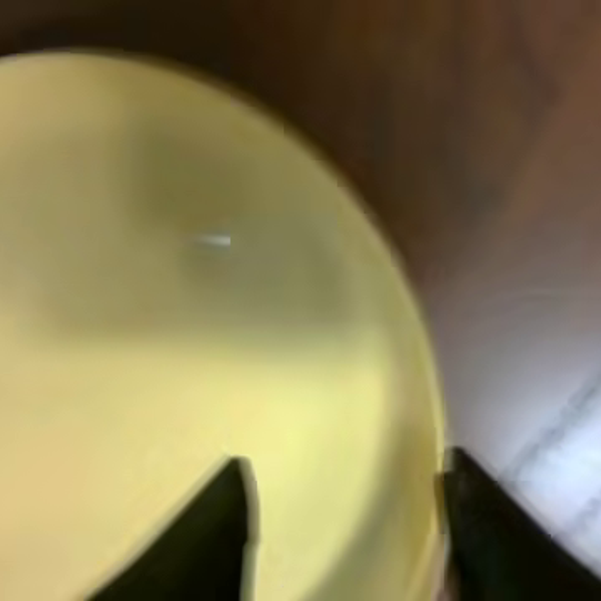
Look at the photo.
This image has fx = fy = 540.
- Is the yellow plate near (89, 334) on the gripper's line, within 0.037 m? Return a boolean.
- false
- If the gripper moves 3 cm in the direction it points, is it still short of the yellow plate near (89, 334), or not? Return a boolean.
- true
